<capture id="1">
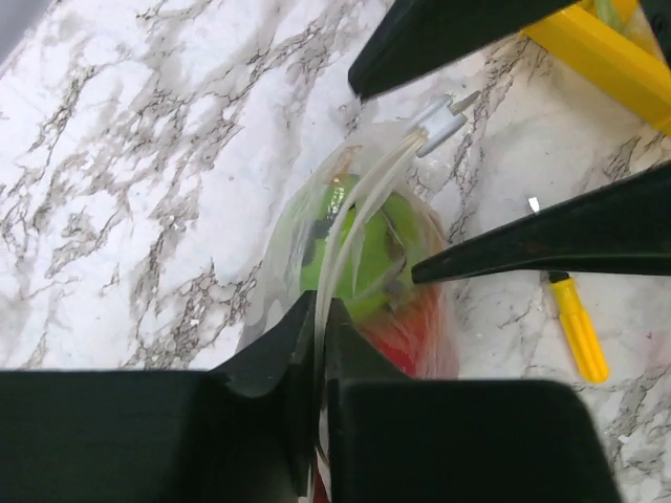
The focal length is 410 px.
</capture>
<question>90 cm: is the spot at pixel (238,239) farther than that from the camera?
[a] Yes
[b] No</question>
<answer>b</answer>
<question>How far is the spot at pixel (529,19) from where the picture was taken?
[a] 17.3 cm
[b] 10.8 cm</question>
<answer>b</answer>
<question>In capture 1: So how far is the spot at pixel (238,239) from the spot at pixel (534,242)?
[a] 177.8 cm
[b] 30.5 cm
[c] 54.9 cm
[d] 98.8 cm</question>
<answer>b</answer>
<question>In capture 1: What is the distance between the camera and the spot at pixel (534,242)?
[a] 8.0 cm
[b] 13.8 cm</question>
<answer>a</answer>
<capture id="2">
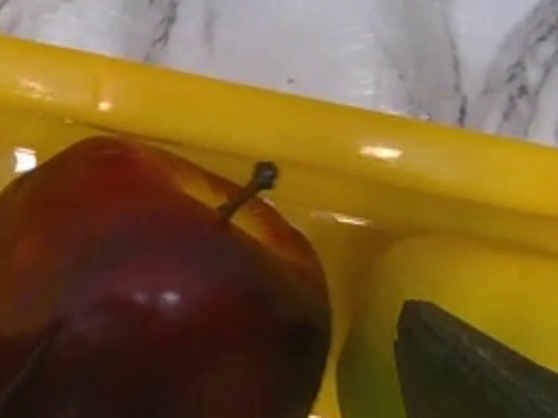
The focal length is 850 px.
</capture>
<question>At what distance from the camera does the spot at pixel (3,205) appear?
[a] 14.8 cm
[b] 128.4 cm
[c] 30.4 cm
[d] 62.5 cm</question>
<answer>a</answer>
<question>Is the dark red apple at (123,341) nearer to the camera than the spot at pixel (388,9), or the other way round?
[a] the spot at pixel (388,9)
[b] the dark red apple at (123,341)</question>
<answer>b</answer>
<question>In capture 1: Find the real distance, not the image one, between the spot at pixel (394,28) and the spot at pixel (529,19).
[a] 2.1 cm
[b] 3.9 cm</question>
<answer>b</answer>
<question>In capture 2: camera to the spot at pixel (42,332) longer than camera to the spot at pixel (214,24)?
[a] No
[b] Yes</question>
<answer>a</answer>
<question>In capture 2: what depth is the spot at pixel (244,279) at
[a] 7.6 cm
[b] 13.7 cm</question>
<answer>b</answer>
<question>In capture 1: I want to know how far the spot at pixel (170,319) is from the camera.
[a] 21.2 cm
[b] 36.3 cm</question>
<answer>b</answer>
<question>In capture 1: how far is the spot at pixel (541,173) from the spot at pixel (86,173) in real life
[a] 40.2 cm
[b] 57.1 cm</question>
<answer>a</answer>
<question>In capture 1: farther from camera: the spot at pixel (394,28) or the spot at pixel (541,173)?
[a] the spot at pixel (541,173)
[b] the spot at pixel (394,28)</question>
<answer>a</answer>
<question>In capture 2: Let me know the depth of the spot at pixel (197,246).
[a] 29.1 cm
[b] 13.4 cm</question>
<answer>b</answer>
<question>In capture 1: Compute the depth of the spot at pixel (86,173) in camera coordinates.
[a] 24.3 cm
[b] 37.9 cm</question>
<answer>b</answer>
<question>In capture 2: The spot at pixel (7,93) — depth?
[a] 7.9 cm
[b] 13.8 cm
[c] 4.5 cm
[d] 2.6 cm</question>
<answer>b</answer>
